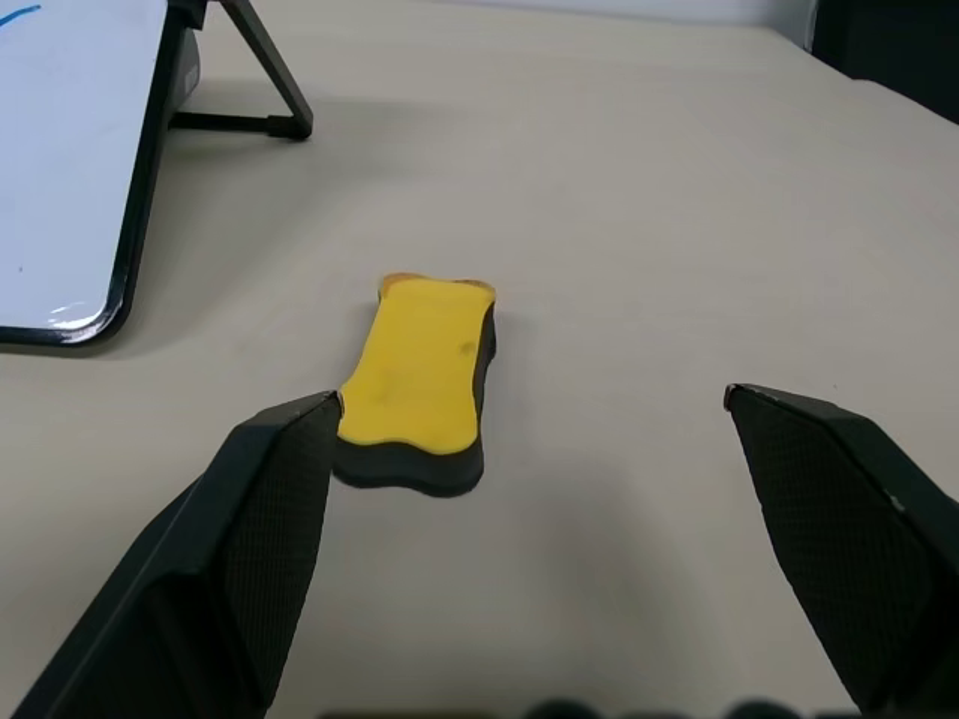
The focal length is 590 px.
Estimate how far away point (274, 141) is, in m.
0.29
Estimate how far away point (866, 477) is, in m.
0.07
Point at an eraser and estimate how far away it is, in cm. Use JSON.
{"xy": [415, 378], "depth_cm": 16.1}
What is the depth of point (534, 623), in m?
0.12
